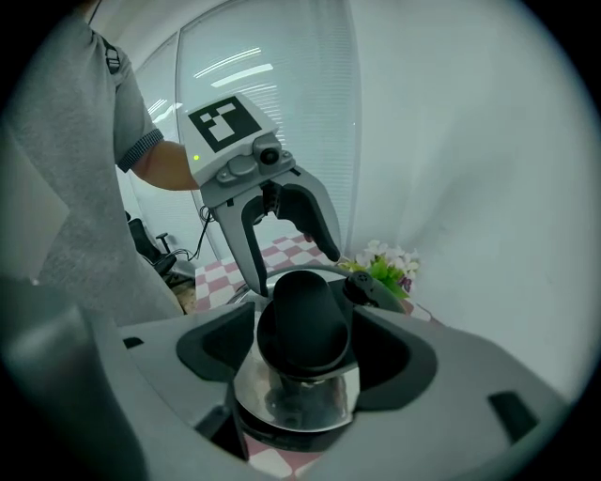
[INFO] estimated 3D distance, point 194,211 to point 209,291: 78 cm
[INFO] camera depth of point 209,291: 44 cm
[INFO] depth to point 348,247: 82 cm
